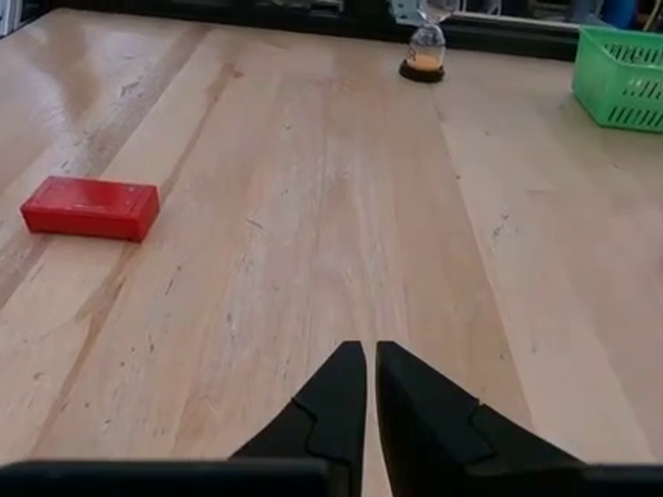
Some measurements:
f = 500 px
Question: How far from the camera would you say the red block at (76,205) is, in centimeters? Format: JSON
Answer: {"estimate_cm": 26.0}

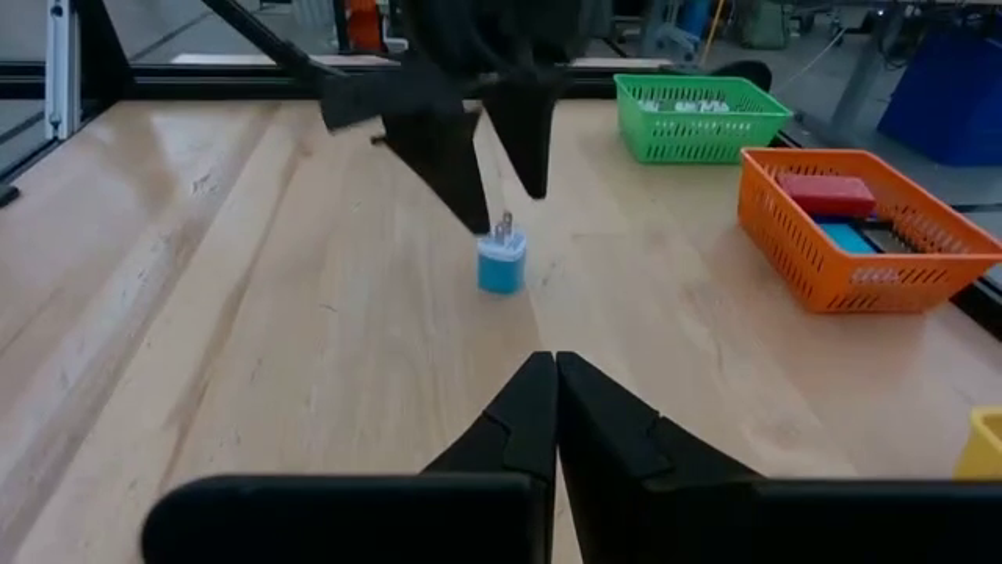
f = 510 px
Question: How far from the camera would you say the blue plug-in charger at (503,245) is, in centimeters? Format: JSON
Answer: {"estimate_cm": 33.4}

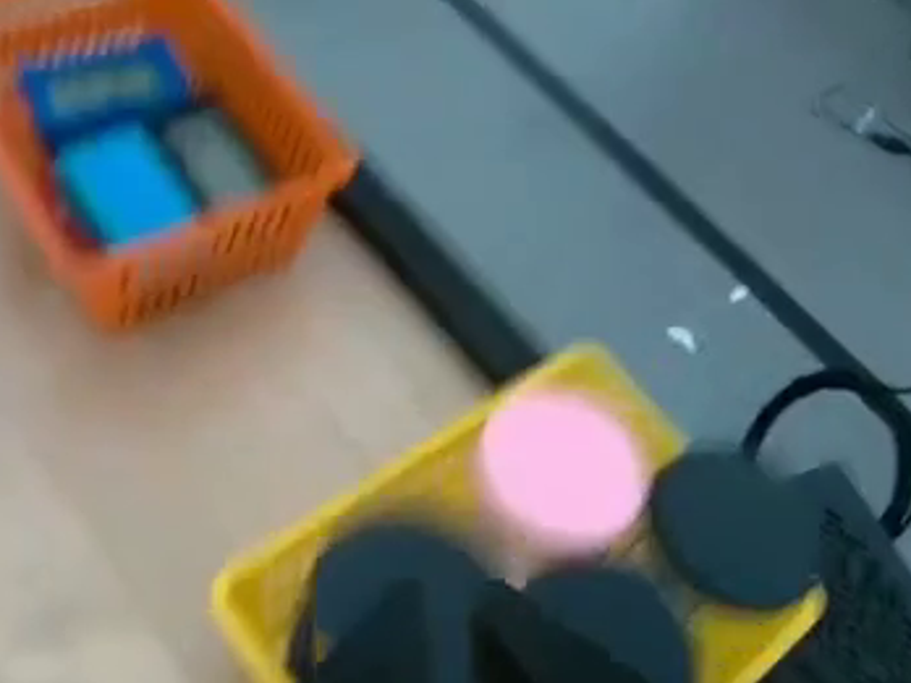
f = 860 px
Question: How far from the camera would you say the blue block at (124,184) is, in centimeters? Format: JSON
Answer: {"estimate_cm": 31.6}

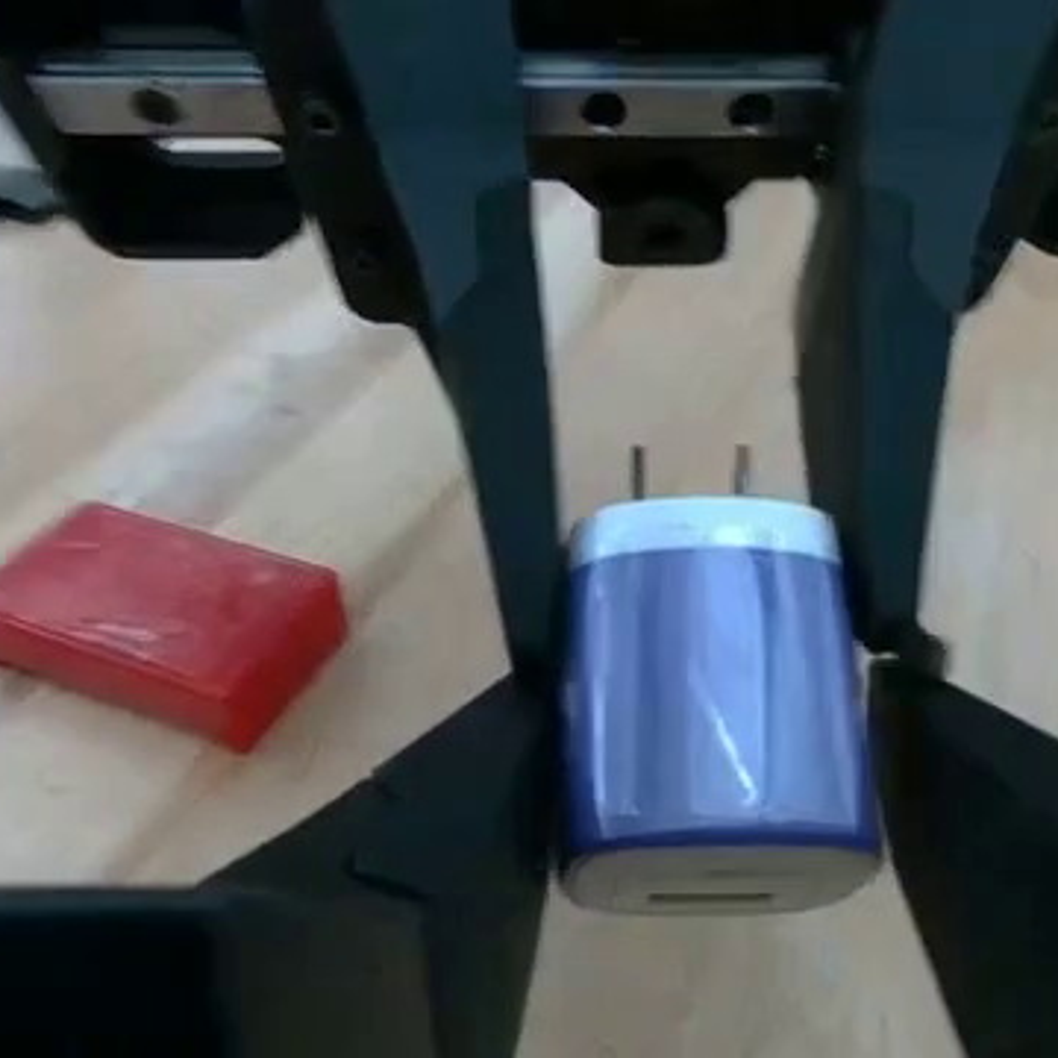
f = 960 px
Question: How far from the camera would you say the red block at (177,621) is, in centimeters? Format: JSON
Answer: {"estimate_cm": 17.0}

